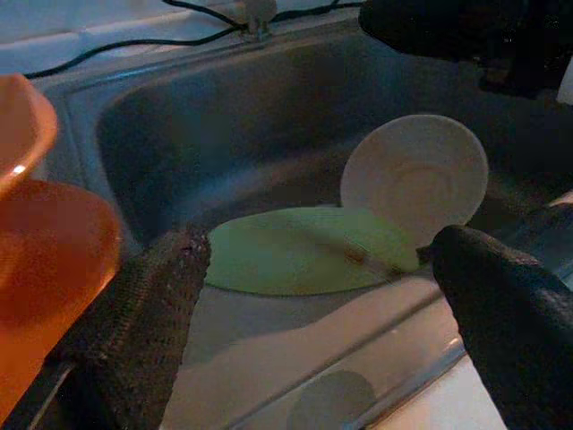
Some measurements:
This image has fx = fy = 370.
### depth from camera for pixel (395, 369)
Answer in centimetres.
Looks like 12.2 cm.

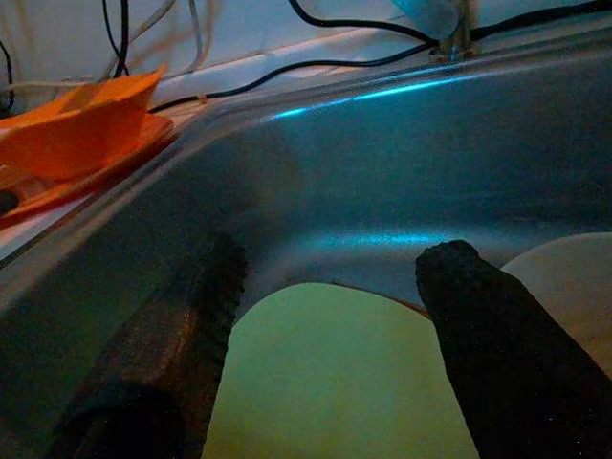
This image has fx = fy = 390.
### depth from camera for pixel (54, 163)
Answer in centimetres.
Looks like 30.5 cm.

